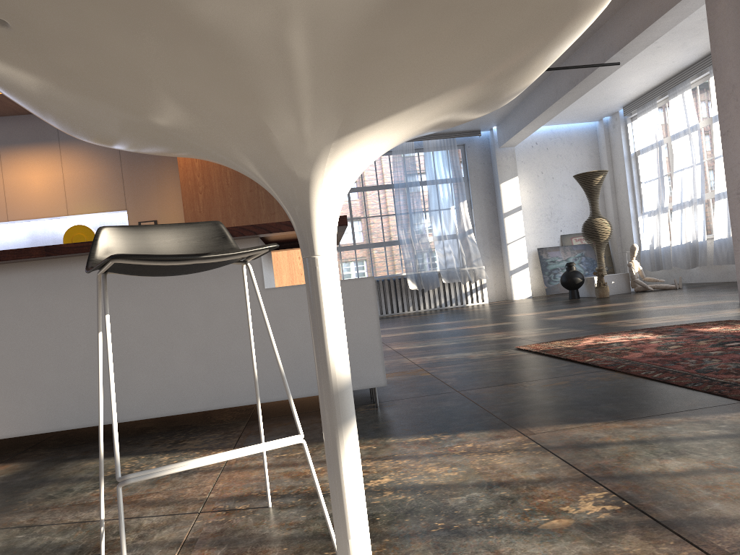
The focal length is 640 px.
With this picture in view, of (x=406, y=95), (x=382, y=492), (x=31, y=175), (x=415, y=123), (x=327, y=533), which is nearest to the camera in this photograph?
(x=406, y=95)

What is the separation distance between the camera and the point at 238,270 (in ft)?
10.2

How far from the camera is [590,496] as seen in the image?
164 cm

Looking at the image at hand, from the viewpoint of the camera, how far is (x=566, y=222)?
50.0ft

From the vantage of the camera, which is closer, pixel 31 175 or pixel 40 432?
pixel 40 432

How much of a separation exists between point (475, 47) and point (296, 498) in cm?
151

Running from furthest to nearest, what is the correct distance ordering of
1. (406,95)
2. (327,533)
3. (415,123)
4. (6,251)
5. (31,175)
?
(31,175)
(6,251)
(327,533)
(415,123)
(406,95)

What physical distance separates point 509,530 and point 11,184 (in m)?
5.54

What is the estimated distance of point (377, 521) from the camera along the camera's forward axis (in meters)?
1.63

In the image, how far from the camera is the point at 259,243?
3.12m

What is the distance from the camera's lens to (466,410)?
114 inches

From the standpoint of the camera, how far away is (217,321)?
309cm

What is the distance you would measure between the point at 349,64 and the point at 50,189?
5.63 m

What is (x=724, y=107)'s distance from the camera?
21.8 feet

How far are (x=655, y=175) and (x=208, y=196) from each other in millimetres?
10744

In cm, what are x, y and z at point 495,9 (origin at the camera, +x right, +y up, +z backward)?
(11, 31, -70)

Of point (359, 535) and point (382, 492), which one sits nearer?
point (359, 535)

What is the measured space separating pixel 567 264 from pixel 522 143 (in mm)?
4342

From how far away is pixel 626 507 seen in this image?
5.02 feet

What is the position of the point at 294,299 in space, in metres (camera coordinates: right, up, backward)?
(-0.50, -0.04, -3.14)

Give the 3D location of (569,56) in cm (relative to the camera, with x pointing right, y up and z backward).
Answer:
(276, 378, -1028)

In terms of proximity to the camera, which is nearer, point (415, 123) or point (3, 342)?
point (415, 123)

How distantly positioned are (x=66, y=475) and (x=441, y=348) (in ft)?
11.9
